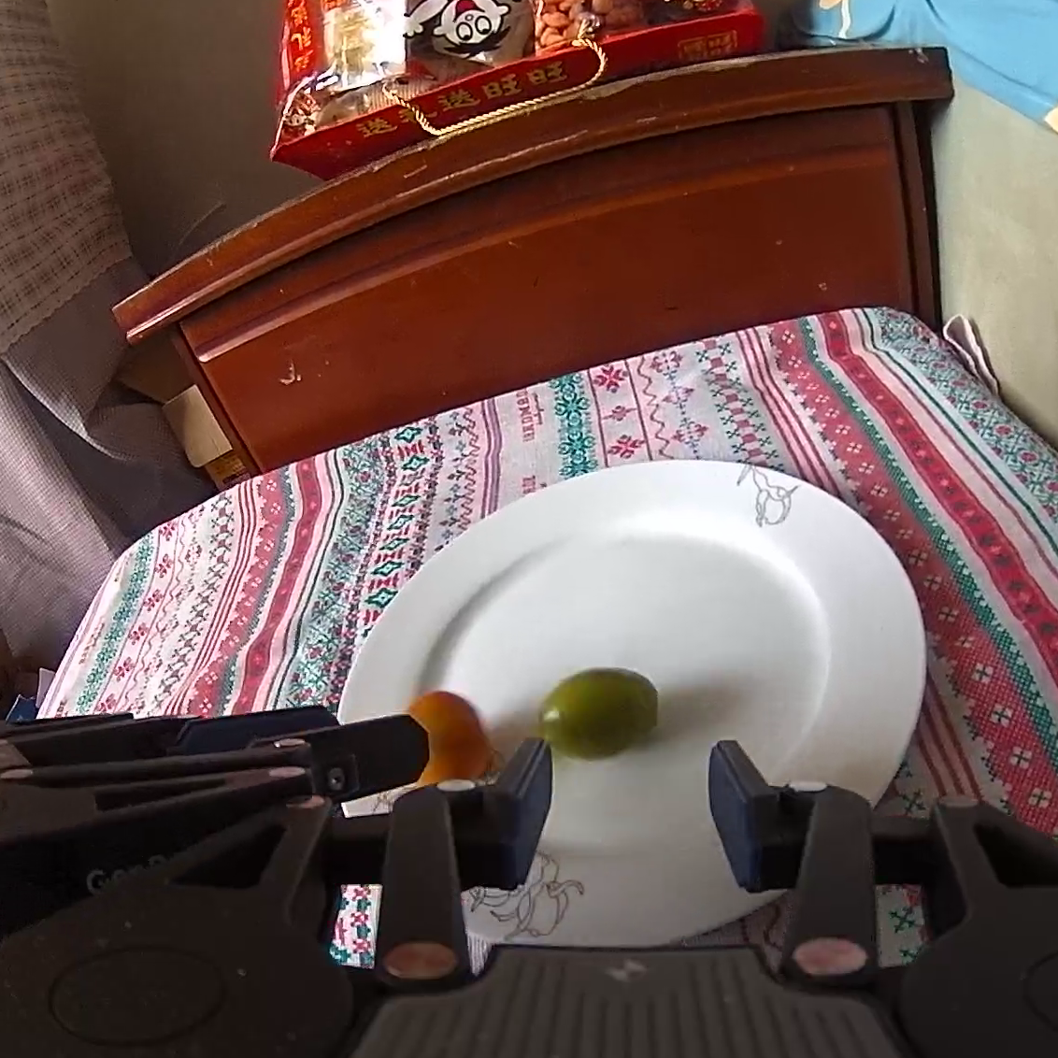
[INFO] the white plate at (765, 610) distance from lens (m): 0.237
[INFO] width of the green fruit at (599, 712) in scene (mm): 35
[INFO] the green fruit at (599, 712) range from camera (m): 0.204
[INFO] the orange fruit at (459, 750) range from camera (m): 0.204
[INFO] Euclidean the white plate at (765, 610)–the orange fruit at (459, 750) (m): 0.112
